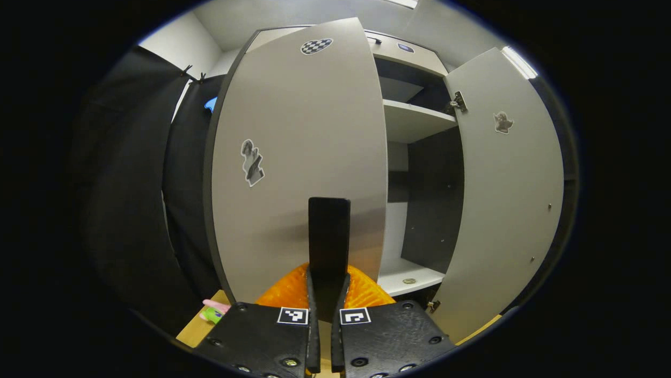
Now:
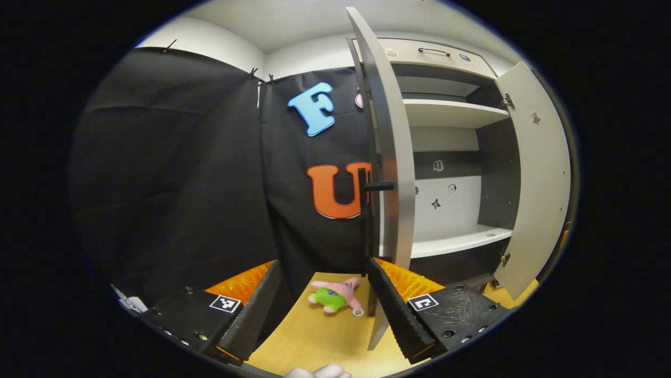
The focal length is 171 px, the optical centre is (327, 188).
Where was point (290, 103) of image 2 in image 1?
[206, 105]
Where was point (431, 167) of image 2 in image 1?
hidden
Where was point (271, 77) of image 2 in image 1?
[203, 76]
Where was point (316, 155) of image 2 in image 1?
hidden
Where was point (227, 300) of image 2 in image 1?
on the gripper
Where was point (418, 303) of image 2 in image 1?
on the gripper
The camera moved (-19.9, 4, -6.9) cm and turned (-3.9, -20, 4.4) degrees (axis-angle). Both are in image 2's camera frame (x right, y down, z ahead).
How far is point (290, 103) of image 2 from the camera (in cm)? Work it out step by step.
Match in image 1: (206, 105)
Lens distortion: too large to triangulate
Depth ≈ 80.5 cm
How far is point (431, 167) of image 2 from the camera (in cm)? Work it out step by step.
Match in image 1: hidden, so can't triangulate
Depth ≈ 54.8 cm
